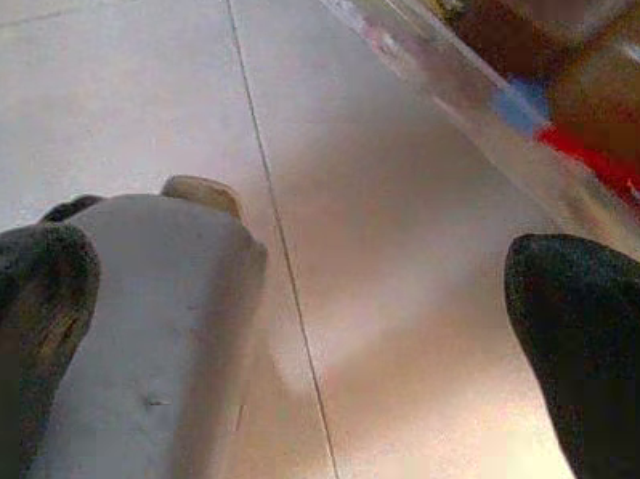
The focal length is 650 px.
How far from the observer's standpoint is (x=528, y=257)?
9.7 centimetres

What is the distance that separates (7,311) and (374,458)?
506 mm

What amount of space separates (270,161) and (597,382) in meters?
0.49

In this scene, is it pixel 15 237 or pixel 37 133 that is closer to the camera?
pixel 15 237

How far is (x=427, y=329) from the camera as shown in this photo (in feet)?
1.78

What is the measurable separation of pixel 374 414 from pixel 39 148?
37.2cm

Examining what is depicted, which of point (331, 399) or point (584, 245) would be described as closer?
point (584, 245)

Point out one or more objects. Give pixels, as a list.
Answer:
- bottom door rack [437, 55]

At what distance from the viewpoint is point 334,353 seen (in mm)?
549

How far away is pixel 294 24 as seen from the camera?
56.2cm

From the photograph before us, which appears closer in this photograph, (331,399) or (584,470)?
(584,470)

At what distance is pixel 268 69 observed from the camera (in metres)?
0.56

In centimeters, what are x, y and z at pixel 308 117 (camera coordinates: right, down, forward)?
(-1.0, -10.6, 55.9)

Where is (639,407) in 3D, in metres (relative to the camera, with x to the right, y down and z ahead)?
(0.035, 0.018, 0.075)

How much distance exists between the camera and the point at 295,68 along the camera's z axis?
56.1cm

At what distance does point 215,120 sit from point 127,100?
0.274 feet

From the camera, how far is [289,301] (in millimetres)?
554

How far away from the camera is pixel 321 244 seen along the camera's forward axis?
555 millimetres
